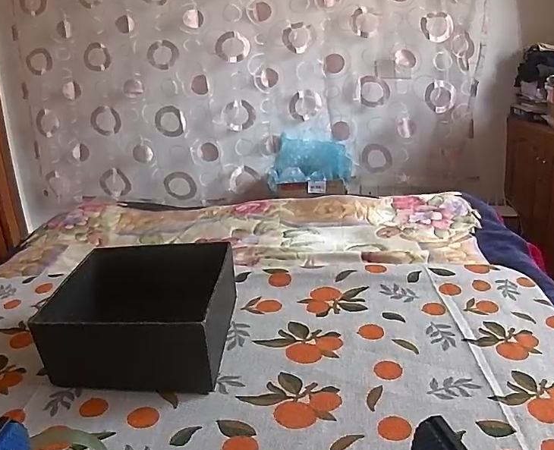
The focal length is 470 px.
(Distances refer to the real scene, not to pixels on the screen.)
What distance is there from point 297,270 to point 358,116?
1.79 m

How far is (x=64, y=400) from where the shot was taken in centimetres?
28.8

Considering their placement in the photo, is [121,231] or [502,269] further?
[121,231]

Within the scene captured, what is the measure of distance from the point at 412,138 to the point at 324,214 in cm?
91.0

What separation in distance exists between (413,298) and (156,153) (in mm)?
1956

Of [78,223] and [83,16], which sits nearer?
[78,223]

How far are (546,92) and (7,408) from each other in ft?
6.84

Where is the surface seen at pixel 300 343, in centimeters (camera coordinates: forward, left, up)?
(34.6, -1.8, -8.9)

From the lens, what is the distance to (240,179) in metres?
2.22

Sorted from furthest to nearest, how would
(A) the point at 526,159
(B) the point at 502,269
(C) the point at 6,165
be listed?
(C) the point at 6,165, (A) the point at 526,159, (B) the point at 502,269

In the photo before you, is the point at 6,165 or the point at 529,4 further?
the point at 6,165

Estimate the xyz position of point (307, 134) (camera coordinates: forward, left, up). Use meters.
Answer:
(2.167, -0.148, 0.424)

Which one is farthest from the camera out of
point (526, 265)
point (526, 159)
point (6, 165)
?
point (6, 165)

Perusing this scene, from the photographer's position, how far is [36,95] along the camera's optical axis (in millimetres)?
2073

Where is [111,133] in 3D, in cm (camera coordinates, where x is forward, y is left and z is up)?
(214.9, 78.9, 46.4)

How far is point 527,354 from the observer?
12.28 inches

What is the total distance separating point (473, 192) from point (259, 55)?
1.20m

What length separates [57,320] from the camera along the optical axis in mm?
317

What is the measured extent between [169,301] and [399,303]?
199 millimetres

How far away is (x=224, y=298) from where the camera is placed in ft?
1.15

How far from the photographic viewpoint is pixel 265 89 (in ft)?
6.86

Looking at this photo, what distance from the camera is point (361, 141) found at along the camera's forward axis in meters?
2.14

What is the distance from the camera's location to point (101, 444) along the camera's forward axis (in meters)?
0.25
